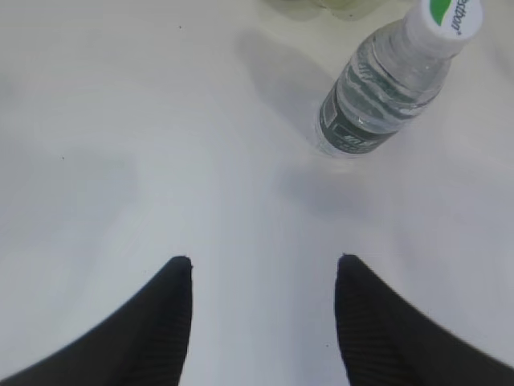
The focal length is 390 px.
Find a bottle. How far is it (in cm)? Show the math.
Location: (377, 96)
Edge pixels: (357, 48), (435, 98)
Size in pixels = √((435 − 357)² + (98 − 48)²) = 93 px
Real size ≈ 5.6 cm
Distance = focal length × real size / size in pixels = 390 × 5.6 / 93 = 23.5 cm
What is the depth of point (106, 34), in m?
0.353
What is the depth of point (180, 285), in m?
0.102
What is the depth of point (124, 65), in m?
0.348
